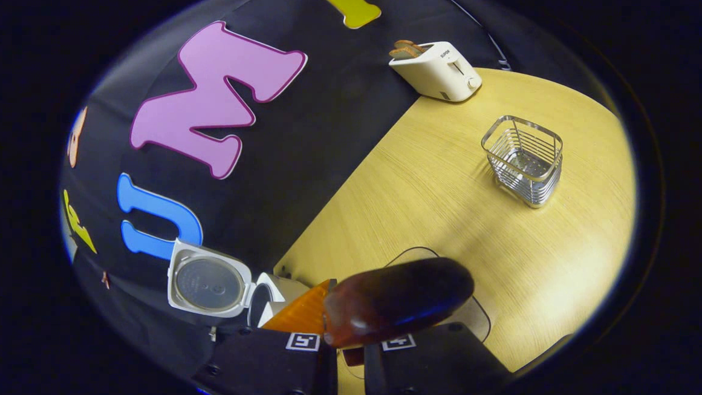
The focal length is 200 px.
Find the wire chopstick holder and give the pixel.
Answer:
(522, 158)

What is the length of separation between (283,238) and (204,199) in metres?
0.315

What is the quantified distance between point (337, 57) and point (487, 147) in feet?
1.304

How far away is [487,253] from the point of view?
0.770ft

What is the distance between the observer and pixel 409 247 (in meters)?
0.359

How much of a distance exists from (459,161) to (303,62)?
0.402 m

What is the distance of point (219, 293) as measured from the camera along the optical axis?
0.374 m

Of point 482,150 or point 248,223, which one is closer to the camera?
point 482,150

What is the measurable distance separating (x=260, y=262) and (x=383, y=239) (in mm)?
512

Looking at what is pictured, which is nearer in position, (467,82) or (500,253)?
(500,253)

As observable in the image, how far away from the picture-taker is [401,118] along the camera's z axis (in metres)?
0.555

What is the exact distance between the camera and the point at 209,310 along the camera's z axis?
33.2 cm

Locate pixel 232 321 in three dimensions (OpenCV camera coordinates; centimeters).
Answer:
(-49.2, 59.3, 54.5)

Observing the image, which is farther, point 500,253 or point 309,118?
point 309,118

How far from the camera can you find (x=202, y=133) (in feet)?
0.959

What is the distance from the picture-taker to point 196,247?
338 millimetres

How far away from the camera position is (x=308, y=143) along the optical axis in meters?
0.460

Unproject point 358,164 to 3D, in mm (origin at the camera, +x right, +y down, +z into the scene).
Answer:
(25, -115, 597)

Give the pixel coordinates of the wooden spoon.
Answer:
(398, 300)

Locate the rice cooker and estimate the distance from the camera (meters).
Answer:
[214, 282], 0.365 meters

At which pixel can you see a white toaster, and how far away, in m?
(438,71), 0.303 m
